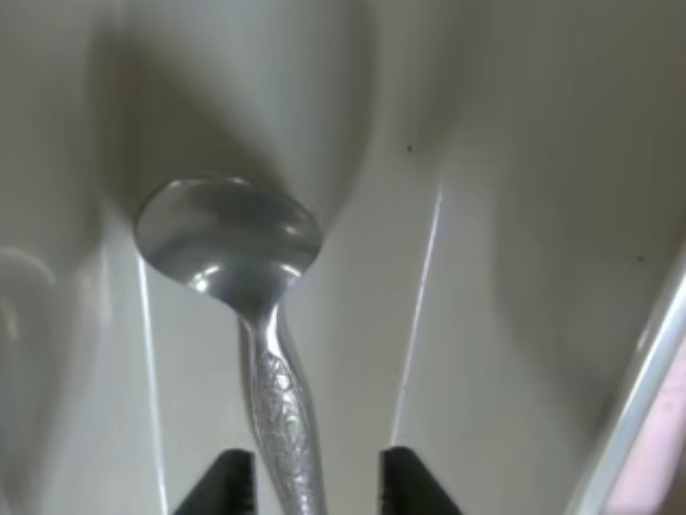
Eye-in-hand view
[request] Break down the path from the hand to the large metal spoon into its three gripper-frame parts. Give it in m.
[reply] left by 0.01, then up by 0.02, then forward by 0.03
